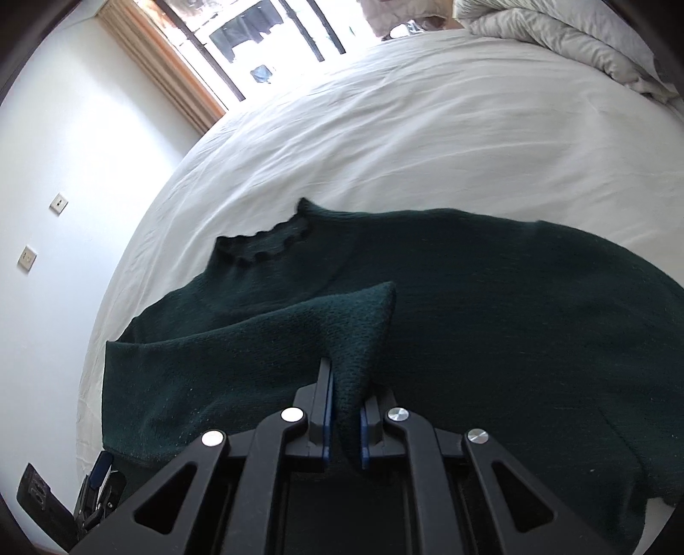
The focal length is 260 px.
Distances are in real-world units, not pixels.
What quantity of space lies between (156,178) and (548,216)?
1.953 meters

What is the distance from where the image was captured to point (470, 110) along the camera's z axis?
0.765 ft

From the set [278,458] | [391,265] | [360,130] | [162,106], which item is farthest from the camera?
[162,106]

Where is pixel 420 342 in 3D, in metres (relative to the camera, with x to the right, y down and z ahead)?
(0.043, 0.027, 0.136)

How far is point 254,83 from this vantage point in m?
1.718

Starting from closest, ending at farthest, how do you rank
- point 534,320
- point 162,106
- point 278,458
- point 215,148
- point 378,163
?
point 278,458
point 534,320
point 378,163
point 215,148
point 162,106

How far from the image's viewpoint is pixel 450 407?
114mm

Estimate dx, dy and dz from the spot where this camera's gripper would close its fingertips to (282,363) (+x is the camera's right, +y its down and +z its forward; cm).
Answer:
(-3.4, 0.2, 0.8)

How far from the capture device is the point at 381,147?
25.3 cm

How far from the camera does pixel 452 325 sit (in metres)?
0.134

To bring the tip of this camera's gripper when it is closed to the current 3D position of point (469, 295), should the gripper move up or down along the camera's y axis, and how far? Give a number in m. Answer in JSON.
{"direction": "up", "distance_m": 0.035}

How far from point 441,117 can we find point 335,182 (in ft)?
0.534

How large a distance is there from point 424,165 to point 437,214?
8.1 cm

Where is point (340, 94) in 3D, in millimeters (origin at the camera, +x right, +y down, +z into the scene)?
(-3, -412, 419)

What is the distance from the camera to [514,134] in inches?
7.35

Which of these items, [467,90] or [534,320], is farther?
[467,90]

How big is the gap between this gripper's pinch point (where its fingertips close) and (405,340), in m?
0.037

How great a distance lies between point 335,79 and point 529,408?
761 mm

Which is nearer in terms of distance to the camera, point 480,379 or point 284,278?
point 480,379

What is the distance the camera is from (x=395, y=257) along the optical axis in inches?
6.66

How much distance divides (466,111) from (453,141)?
8.3 centimetres

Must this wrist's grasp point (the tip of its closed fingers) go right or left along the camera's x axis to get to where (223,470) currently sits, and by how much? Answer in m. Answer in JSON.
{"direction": "left", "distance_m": 0.034}

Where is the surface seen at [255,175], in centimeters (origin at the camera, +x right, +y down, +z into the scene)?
(-13.0, -17.6, 34.4)

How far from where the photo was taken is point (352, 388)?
0.295ft

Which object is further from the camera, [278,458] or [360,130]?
[360,130]

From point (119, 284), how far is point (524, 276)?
666 mm

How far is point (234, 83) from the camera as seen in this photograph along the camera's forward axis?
1567 millimetres
